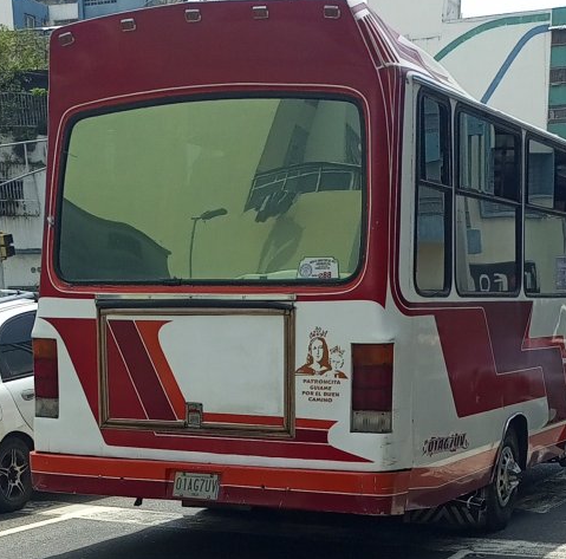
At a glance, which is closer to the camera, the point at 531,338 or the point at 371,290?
the point at 371,290

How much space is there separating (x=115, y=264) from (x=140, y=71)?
1.22 metres

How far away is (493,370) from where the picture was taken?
712 centimetres

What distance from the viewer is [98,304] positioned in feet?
21.3

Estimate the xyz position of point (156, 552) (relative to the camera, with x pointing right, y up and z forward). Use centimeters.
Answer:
(-85, -184, 693)

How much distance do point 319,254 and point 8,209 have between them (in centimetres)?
4650

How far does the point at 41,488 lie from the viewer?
6.66m

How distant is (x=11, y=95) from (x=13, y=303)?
4592 cm

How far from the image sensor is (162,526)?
7.74 m

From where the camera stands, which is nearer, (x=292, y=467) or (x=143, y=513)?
(x=292, y=467)

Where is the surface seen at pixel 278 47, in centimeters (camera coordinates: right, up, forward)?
(-3, 137, 616)

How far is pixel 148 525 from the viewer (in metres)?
7.78

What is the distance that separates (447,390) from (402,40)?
89.0 inches

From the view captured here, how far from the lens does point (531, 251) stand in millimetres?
7882

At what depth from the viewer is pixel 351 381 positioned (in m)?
5.81

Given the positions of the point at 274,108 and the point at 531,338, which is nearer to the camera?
the point at 274,108

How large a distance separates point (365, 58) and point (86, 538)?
12.8 ft

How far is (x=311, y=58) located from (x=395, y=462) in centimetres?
239

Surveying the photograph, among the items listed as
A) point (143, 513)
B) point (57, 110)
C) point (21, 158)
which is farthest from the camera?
point (21, 158)

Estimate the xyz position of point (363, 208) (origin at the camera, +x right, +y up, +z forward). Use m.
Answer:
(0.46, 0.40, 5.93)

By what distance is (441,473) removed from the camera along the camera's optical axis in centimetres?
632

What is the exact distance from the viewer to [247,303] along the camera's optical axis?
607cm

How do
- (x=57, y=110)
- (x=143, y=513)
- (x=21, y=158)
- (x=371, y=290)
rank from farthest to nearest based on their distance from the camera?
1. (x=21, y=158)
2. (x=143, y=513)
3. (x=57, y=110)
4. (x=371, y=290)
